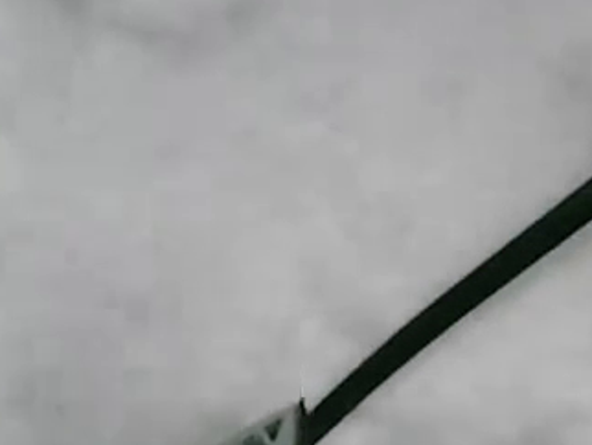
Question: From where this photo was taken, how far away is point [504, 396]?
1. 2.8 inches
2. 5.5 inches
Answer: 2. 5.5 inches

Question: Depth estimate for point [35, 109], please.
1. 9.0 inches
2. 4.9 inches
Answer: 2. 4.9 inches

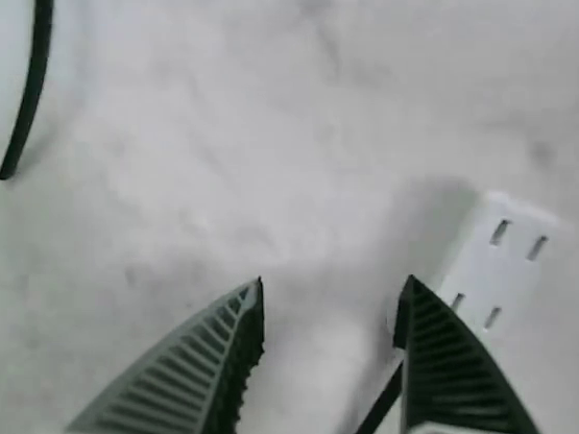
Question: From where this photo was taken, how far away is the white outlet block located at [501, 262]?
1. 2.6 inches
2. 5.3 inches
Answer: 2. 5.3 inches

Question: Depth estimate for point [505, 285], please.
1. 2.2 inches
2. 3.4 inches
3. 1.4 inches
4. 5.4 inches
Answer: 4. 5.4 inches

